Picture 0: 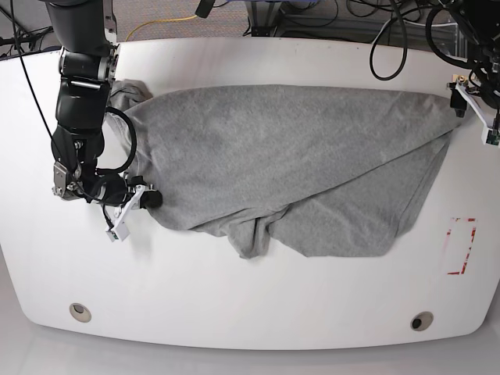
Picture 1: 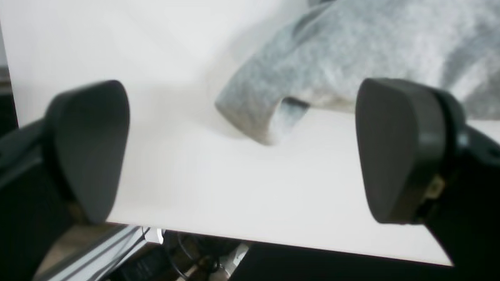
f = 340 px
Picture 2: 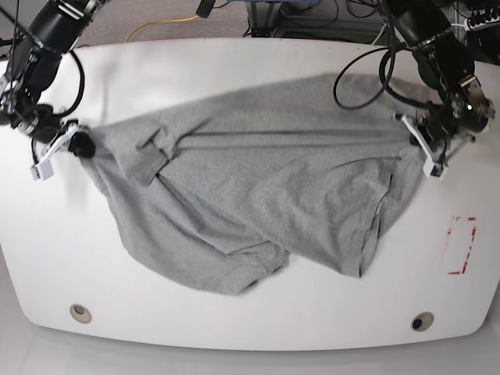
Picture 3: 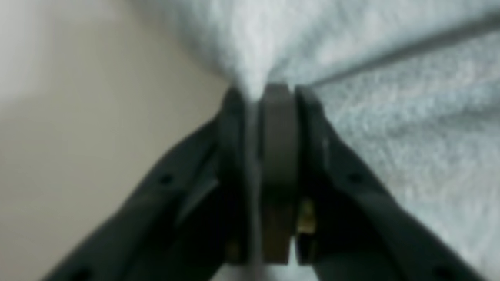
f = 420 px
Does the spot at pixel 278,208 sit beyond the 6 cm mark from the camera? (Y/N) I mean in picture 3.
Y
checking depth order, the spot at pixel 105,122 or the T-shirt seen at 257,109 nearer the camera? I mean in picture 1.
The spot at pixel 105,122
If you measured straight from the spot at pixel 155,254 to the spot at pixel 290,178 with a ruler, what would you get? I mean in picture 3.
~3 cm
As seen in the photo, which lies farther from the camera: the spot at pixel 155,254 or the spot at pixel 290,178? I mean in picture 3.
The spot at pixel 290,178
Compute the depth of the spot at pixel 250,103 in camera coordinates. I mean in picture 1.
~18 cm
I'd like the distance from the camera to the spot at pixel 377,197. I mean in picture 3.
~8 cm
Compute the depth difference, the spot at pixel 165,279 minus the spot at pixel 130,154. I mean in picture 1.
~45 cm
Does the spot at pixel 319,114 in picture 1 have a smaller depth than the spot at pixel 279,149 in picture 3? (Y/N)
N
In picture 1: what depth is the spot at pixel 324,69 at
~16 cm
